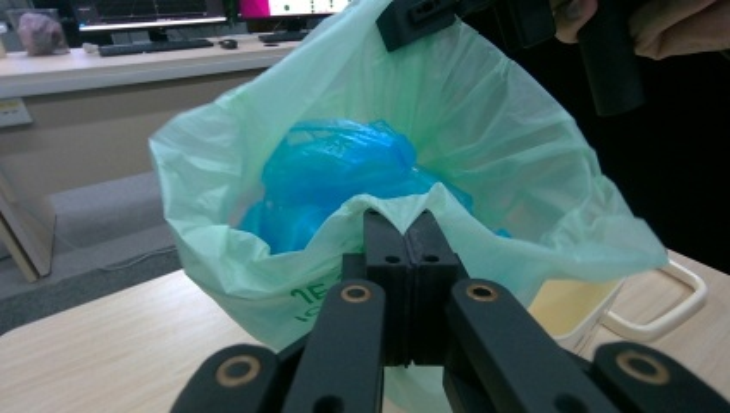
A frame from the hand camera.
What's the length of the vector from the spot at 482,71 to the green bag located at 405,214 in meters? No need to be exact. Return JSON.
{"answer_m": 0.16}

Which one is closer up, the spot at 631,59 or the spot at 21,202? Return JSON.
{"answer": "spot at 631,59"}

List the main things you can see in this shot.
A pale green plastic bag with blue plastic inside, black grippers, a cream container with a handle, and desks with monitors and keyboards.

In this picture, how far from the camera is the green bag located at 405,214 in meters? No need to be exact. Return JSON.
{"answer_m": 0.10}

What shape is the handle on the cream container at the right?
It's a loop with rounded corners.

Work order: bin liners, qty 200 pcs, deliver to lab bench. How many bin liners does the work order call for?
The work order calls for 200 pcs of bin liners.

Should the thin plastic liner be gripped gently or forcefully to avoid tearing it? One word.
Gently

